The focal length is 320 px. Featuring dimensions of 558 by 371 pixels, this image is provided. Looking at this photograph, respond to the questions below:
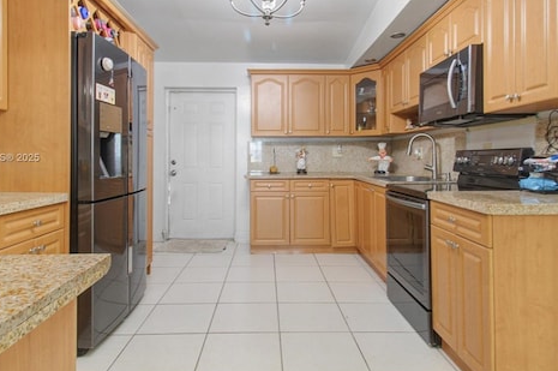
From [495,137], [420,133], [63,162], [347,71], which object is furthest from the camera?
[347,71]

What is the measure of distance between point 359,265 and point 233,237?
5.81ft

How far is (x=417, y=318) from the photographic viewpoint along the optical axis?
6.83 ft

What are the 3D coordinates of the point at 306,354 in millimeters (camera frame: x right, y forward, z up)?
(147, 1846, -916)

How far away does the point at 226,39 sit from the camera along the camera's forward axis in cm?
336

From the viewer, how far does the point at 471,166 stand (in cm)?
232

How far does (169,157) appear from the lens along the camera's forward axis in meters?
4.26

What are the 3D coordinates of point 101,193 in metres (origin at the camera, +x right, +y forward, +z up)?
(-1.03, 1.83, -0.04)

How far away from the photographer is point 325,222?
12.2 feet

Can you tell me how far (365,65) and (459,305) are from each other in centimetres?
294

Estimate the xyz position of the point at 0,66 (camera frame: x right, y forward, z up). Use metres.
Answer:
(-1.51, 1.64, 0.65)

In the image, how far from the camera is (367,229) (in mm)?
3289

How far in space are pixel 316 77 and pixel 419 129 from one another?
4.78 ft

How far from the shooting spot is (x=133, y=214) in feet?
7.28

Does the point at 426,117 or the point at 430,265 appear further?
the point at 426,117

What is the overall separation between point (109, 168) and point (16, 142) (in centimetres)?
49

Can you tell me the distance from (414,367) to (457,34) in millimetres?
2016

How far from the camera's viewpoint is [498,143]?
2.19 meters

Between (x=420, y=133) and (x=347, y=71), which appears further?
(x=347, y=71)

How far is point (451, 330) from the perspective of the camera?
69.0 inches

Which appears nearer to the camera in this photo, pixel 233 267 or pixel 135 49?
pixel 135 49

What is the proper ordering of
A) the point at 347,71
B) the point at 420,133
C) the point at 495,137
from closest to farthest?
the point at 495,137, the point at 420,133, the point at 347,71

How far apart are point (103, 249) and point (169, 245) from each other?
2.20 meters
